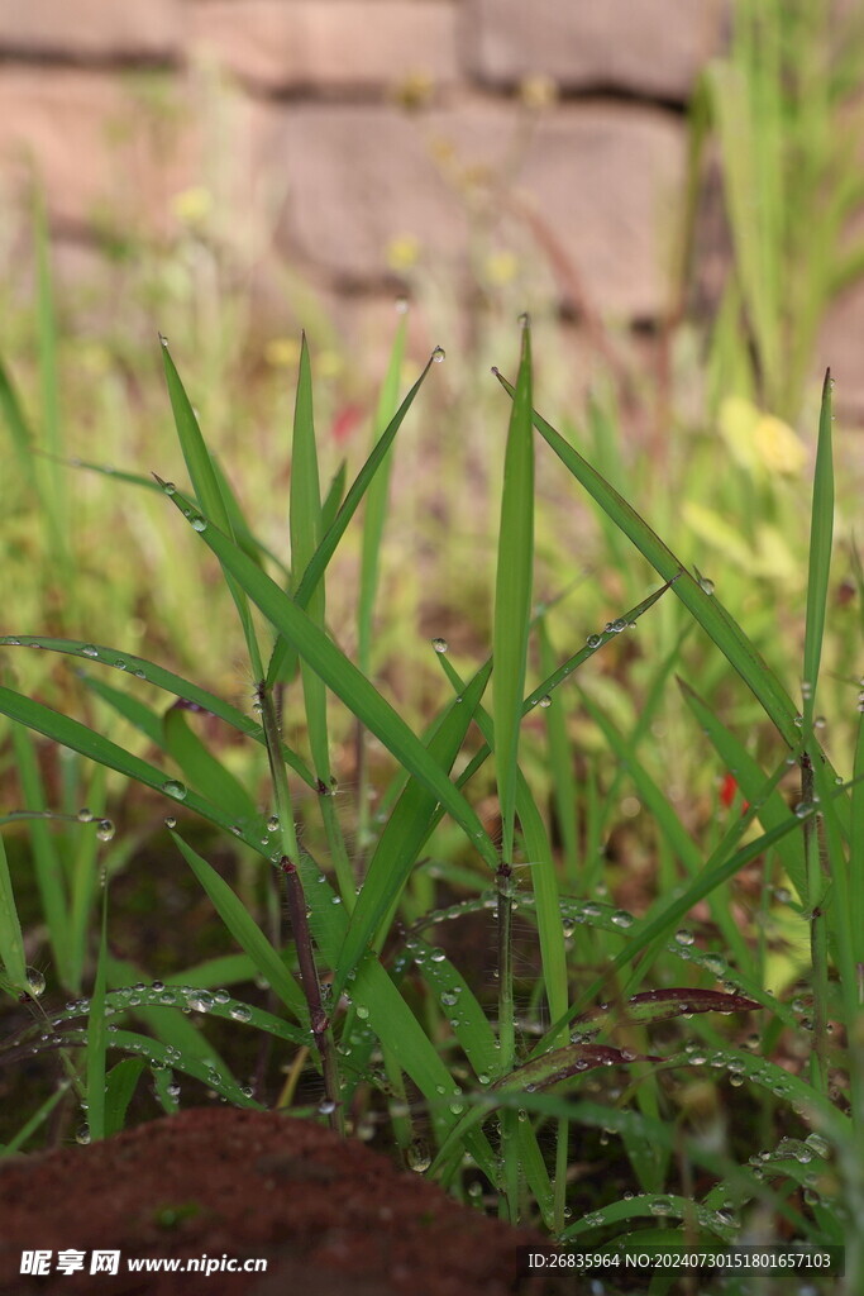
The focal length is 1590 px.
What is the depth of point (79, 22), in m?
0.80
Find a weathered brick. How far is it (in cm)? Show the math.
Pixel: (553, 184)
Endpoints: (266, 165), (673, 204)
Span in pixels = √((673 − 266)² + (204 − 165)²) = 409 px
True span ≈ 20.2 cm
Depth = focal length × true span / span in pixels = 1590 × 20.2 / 409 = 78.5 cm
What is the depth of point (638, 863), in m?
0.44
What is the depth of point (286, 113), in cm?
80.1
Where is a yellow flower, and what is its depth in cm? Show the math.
Pixel: (760, 439)
Endpoints: (720, 409), (801, 471)
Span in pixels = √((801 − 720)² + (471 − 409)²) = 102 px
True span ≈ 3.1 cm
Depth = focal length × true span / span in pixels = 1590 × 3.1 / 102 = 48.3 cm
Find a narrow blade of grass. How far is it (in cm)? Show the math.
Pixel: (511, 594)
Endpoints: (504, 862), (524, 322)
Span in pixels = √((524 − 504)² + (862 − 322)²) = 540 px
True span ≈ 9.6 cm
Depth = focal length × true span / span in pixels = 1590 × 9.6 / 540 = 28.3 cm
